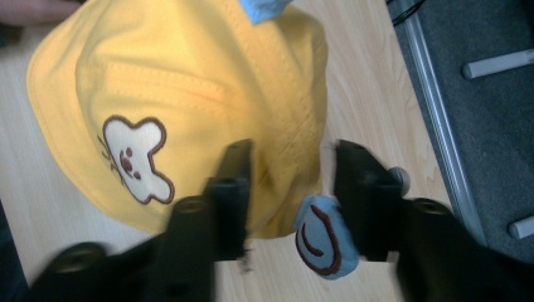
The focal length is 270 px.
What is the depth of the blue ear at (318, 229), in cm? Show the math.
Real span: about 3.2 cm
Opposite edges: (305, 198), (339, 278)
Apparent span = sqrt((339 - 305)^2 + (278 - 198)^2) = 87 px
Depth = focal length * real span / apparent span = 270 * 3.2 / 87 = 9.9 cm
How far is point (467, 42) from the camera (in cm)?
124.9
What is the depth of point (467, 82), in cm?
123.3
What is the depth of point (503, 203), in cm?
122.9
